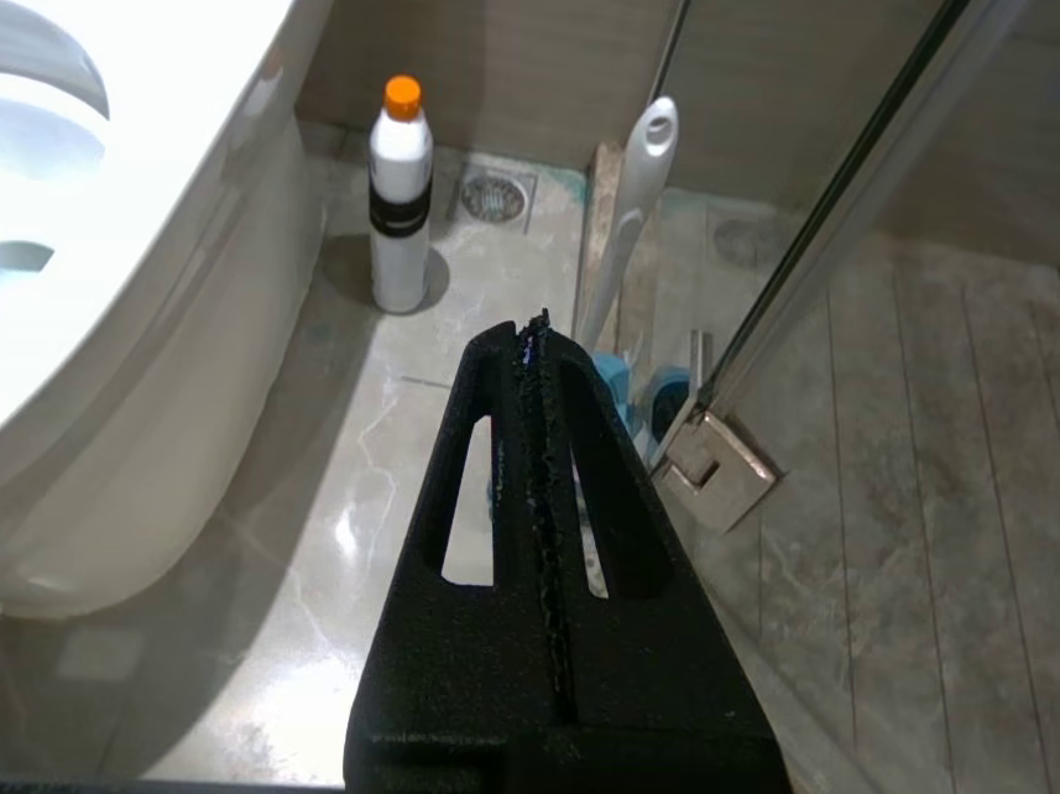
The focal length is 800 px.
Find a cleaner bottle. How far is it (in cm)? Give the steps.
Position in the image: (400, 198)
Edges: (369, 194), (431, 194)
Size in the image = 431 - 369 = 62 px
Actual size ~ 5.9 cm
Distance from the camera = focal length * actual size / size in the image = 800 * 5.9 / 62 = 76.1 cm
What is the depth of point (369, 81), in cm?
97.8
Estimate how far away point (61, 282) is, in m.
0.407
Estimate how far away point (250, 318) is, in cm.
78.0
